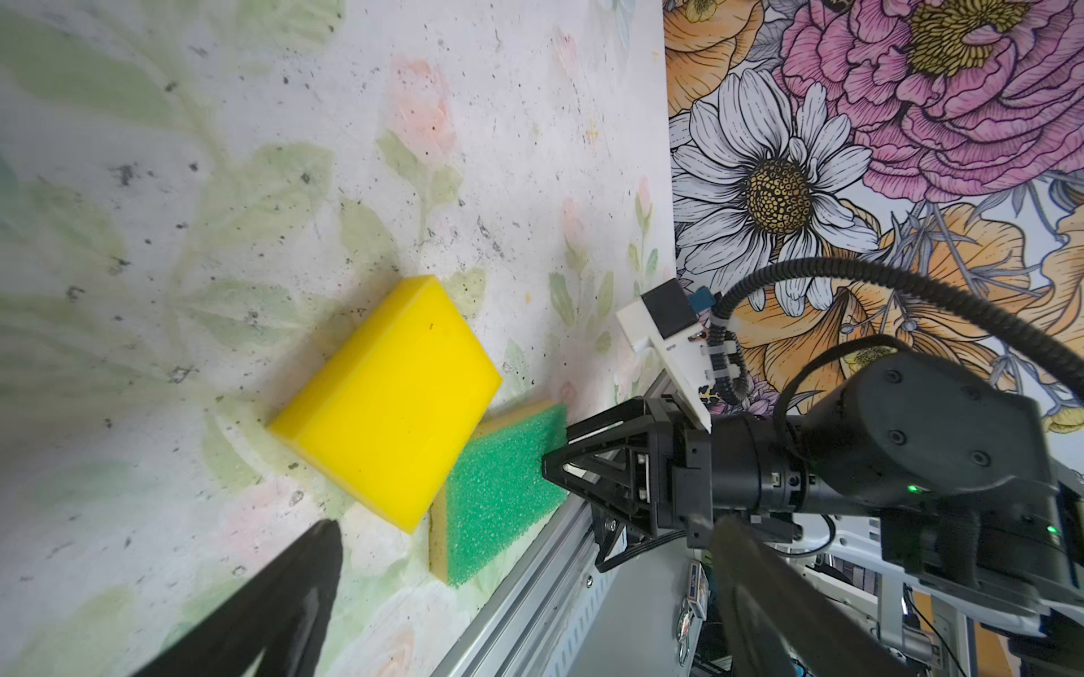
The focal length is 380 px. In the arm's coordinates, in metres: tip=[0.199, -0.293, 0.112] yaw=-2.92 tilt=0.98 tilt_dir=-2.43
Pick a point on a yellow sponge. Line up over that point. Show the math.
Yellow sponge: pixel (381, 438)
Spot straight below the gripper: (356, 460)
Error right in the picture ≈ 0.011 m
Error up in the picture ≈ 0.006 m
Picture right, in the arm's axes = (cos(yaw), sin(yaw)) = (cos(-2.92), sin(-2.92)) = (-0.976, -0.220)
Picture up, in the arm's axes = (-sin(yaw), cos(yaw)) = (0.220, -0.976)
Move = error right × picture right + error up × picture up = 0.011 × (-0.976, -0.220) + 0.006 × (0.220, -0.976) = (-0.009, -0.008) m
Target = tip + move = (0.199, -0.293) + (-0.009, -0.008) = (0.190, -0.301) m
Distance to move = √((-0.009)² + (-0.008)²) = 0.012 m
Already lined up (within 0.02 m)? 0.012 < 0.02, so yes
